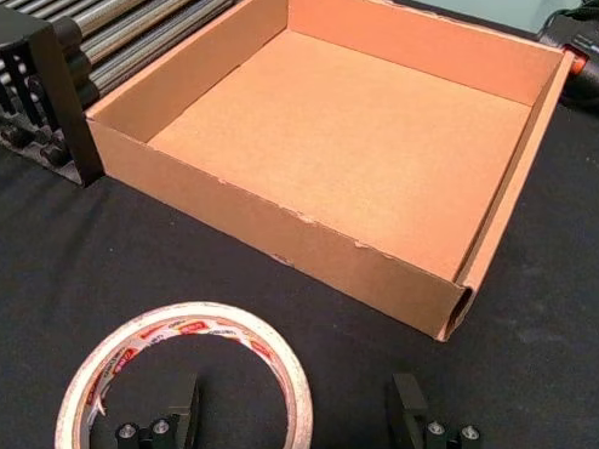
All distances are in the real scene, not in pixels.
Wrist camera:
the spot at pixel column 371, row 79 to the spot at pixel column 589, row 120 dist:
14.0 cm
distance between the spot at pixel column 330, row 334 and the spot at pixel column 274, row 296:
3.1 cm
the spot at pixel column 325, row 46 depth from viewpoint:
36.0 cm
